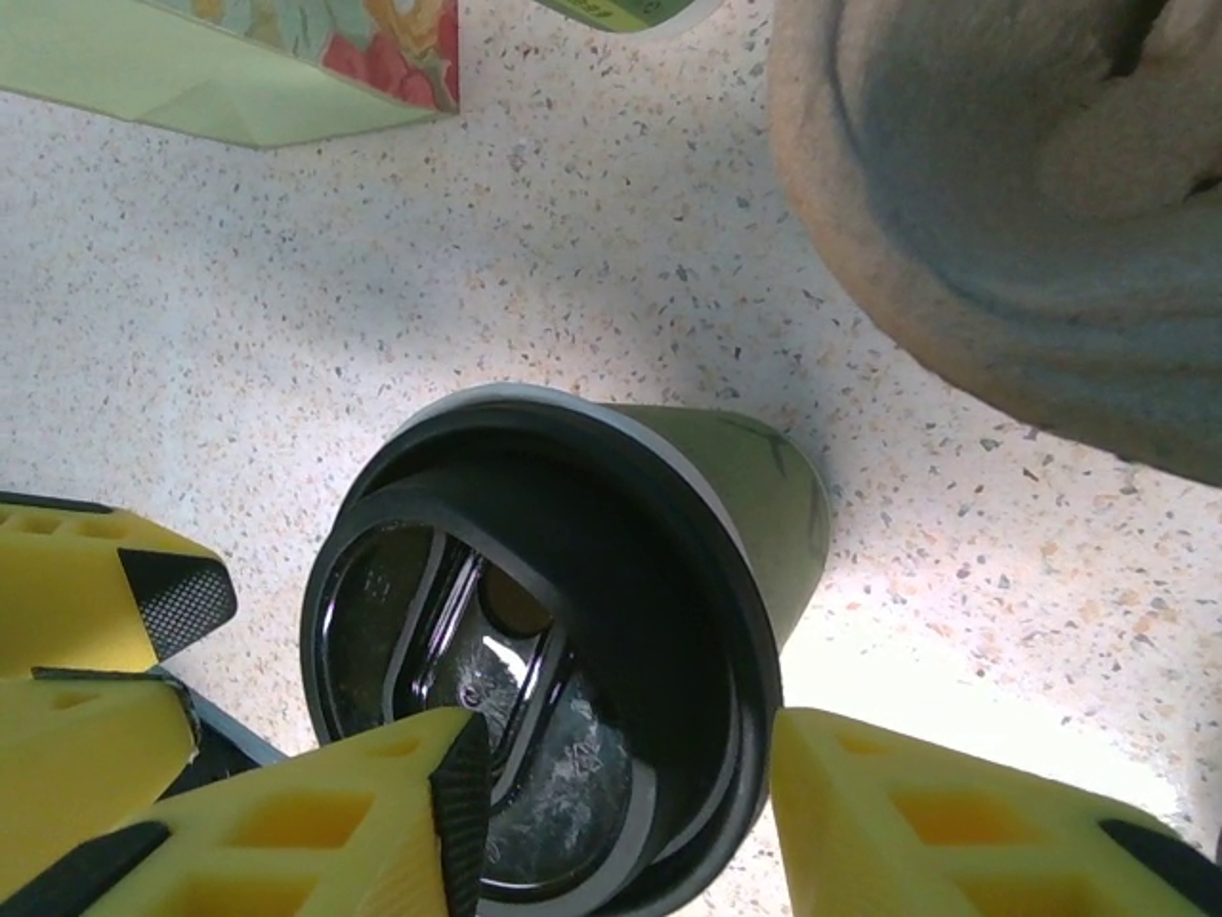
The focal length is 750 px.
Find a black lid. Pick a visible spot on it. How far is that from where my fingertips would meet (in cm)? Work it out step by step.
Where the fingertips would meet: at (624, 744), depth ≈ 9.3 cm
Black lid: at (631, 702), depth ≈ 10.2 cm
Ahead = object depth − fingertip depth = 10.2 − 9.3 = 0.9 cm
Right of the fingertips ≈ 0.1 cm
Down from the fingertips ≈ -0.3 cm
Distance = √(ahead² + right² + down²) = √(0.9² + 0.1² + (-0.3)²) = 1.0 cm
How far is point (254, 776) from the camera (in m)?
0.071
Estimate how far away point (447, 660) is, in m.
0.126
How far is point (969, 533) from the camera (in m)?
0.194
